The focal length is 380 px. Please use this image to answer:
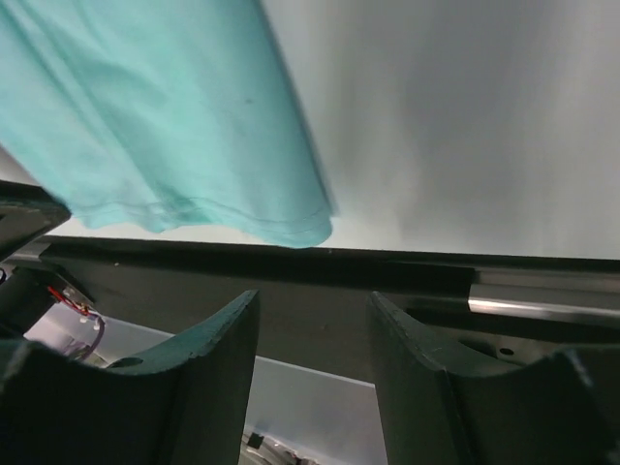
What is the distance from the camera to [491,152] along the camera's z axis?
142 millimetres

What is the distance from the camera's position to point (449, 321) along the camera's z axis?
195 mm

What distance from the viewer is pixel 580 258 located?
0.508ft

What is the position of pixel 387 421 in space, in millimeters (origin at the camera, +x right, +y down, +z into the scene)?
(23, 57, 113)

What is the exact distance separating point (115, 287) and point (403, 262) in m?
0.324

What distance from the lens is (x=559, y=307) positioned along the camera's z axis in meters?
0.164

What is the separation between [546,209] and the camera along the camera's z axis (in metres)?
0.149

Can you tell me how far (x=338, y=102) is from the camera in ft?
0.499

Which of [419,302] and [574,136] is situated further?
[419,302]

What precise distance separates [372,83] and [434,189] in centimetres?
5.4

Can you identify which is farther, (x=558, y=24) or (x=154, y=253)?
(x=154, y=253)

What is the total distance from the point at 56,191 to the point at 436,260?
0.853 ft

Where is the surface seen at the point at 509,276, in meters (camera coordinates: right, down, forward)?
(0.094, 0.020, 0.177)

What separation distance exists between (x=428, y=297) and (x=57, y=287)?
47.4 centimetres

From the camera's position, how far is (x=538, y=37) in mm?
109

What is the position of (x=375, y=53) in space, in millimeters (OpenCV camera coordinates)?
(23, -63, 132)

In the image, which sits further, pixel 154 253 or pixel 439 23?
pixel 154 253

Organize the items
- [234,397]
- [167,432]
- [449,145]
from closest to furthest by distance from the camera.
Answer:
[167,432]
[234,397]
[449,145]

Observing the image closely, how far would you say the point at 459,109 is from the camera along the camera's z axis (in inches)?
5.30

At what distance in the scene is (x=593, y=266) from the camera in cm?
15.6

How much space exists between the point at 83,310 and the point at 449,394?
0.567 metres

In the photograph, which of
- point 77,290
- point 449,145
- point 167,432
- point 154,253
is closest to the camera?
point 167,432

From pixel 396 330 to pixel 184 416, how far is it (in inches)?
2.22
